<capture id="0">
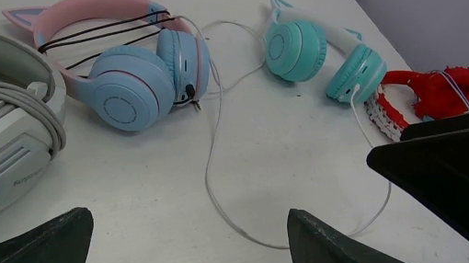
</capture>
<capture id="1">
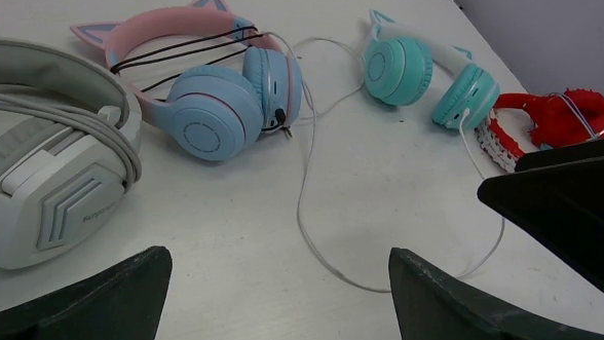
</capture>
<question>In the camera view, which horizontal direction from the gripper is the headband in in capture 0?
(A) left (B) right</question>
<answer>(A) left</answer>
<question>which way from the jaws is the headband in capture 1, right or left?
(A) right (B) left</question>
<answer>(B) left</answer>
